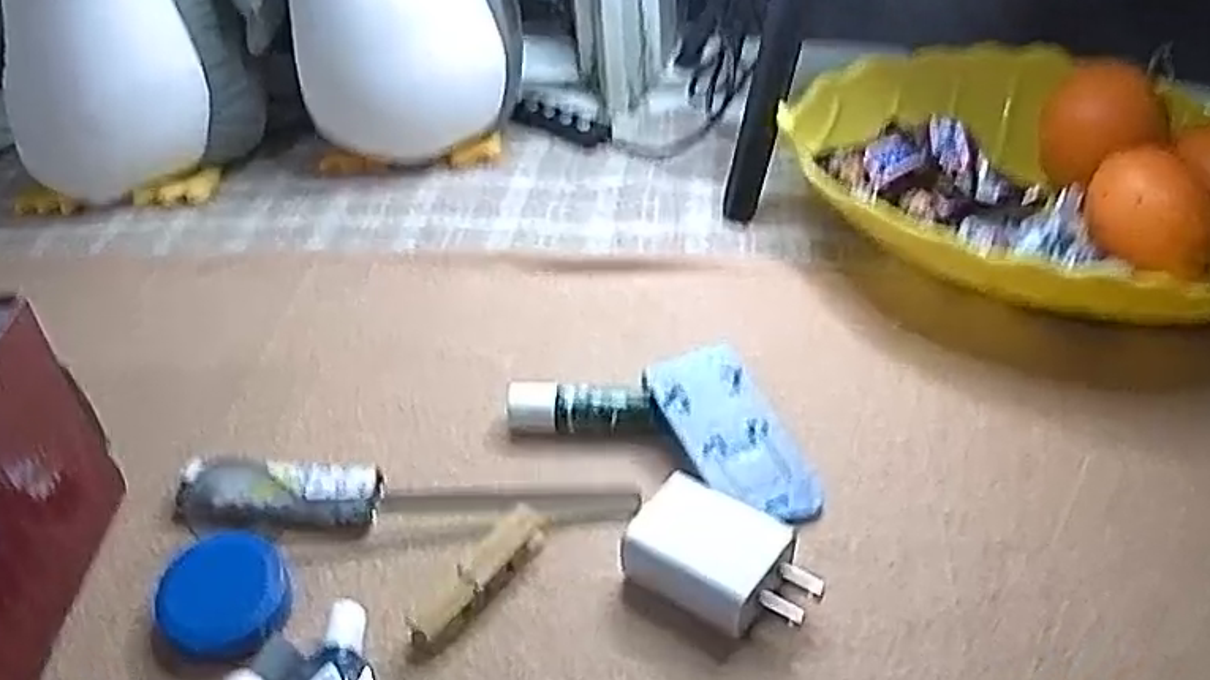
[INFO] the charger major axis length: 7cm
[INFO] the charger grip opening: 4cm
[INFO] camera depth of the yellow bowl: 49cm
